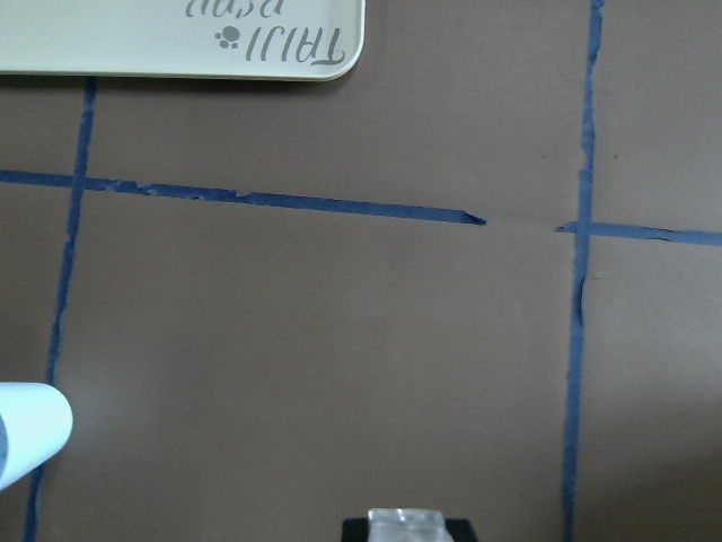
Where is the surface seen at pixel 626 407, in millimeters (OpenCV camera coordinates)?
(194, 101, 383)

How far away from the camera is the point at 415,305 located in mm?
396

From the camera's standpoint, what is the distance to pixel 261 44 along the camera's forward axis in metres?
0.416

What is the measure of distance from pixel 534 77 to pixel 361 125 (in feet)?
0.459

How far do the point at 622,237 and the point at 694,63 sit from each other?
0.149 meters

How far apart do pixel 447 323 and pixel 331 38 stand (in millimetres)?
241

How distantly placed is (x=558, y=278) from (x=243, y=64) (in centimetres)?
29.7

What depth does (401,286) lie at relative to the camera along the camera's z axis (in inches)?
15.65

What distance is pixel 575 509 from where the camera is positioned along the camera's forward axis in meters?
0.378

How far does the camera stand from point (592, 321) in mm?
389

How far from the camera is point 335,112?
411 millimetres

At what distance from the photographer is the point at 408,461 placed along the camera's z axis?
0.386 m

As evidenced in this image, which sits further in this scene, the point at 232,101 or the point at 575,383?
the point at 232,101

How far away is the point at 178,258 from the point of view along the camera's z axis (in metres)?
0.406

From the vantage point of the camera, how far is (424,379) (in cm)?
39.1

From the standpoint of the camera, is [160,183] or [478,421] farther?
[160,183]

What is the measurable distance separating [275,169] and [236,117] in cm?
5.3

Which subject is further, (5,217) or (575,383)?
(5,217)

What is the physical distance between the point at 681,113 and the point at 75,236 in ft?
1.581

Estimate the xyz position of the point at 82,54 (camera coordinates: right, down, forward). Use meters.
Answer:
(-0.227, -0.174, 0.421)

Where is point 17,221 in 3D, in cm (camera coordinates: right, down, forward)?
(-27.5, -3.8, 41.5)
